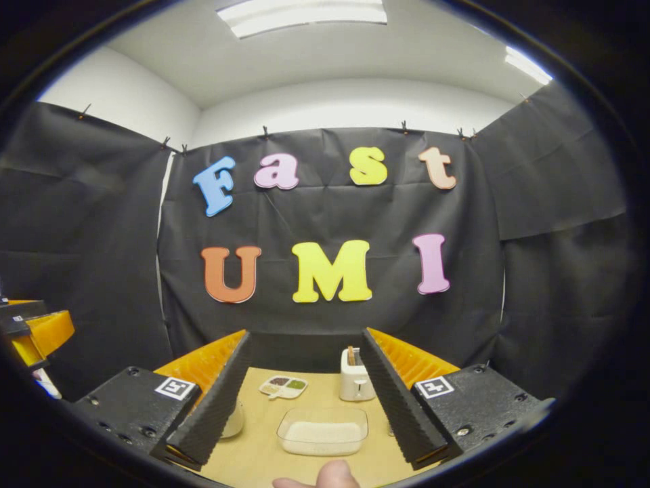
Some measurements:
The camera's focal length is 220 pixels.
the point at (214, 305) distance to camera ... 92.6 cm
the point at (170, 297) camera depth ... 90.2 cm
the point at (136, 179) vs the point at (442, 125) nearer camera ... the point at (136, 179)
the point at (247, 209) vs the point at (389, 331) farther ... the point at (247, 209)
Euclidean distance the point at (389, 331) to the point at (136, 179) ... 155.2 cm
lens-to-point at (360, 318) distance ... 90.8 cm
